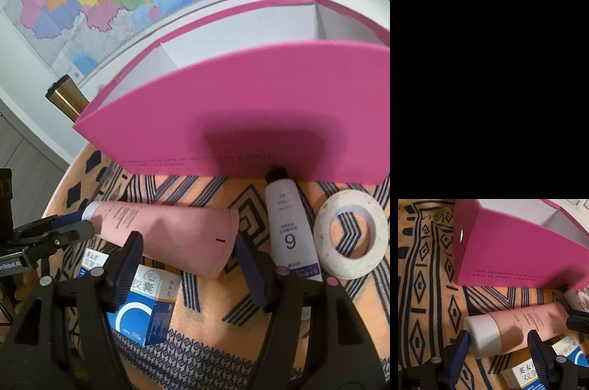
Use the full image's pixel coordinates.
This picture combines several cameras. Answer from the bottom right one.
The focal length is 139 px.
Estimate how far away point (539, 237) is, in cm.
12.9
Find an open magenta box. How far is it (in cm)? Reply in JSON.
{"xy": [520, 247], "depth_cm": 13.9}
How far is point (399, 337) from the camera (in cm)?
10.8
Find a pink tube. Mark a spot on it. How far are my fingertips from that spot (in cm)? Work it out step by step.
Where the fingertips would meet: pixel (498, 333), depth ≈ 13.1 cm
Pink tube: pixel (520, 330), depth ≈ 13.2 cm
Ahead = object depth - fingertip depth = 13.2 - 13.1 = 0.1 cm
Right of the fingertips ≈ 2.2 cm
Down from the fingertips ≈ -0.2 cm
Straight-line distance = √(ahead² + right² + down²) = √(0.1² + 2.2² + (-0.2)²) = 2.2 cm
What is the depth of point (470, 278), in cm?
16.8
